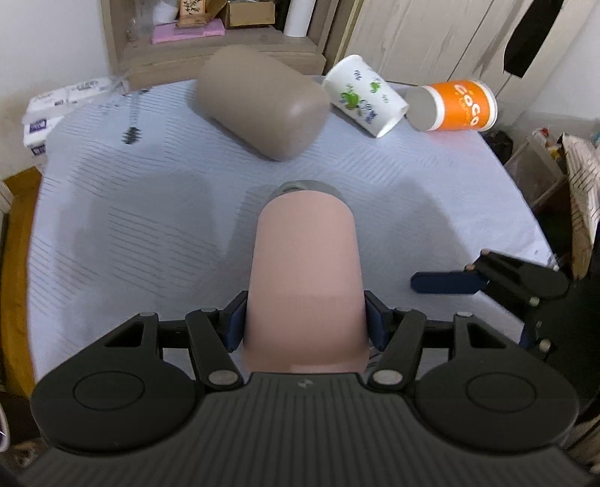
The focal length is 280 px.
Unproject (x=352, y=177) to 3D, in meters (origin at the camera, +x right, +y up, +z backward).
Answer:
(0.046, 0.052, -0.258)

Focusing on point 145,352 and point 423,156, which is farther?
point 423,156

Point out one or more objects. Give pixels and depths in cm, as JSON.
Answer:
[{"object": "shelf", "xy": [224, 41], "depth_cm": 51.1}, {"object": "striped blue-grey cloth", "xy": [150, 210], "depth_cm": 19.8}, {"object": "taupe cup", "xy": [263, 101], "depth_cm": 19.6}, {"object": "pink cup", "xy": [306, 270], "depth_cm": 12.5}, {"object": "white flowered paper cup", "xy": [364, 94], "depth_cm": 25.8}, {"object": "orange paper cup", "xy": [458, 105], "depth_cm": 29.5}]

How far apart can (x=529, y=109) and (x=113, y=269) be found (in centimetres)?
168.6

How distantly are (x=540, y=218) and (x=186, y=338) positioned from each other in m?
1.164

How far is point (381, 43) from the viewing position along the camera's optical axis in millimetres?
536

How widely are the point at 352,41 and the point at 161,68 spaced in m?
0.419

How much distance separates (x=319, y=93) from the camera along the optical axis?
202mm

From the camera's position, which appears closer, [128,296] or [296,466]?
[296,466]

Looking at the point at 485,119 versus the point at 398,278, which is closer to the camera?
the point at 398,278

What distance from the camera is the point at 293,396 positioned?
0.053 m

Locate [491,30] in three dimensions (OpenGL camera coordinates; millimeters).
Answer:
(561, 602, -517)

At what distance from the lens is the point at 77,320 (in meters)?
0.143

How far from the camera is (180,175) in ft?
0.716

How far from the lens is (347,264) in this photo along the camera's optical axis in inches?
5.27

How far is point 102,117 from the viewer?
231 millimetres

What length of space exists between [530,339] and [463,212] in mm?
190

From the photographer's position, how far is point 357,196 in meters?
0.248
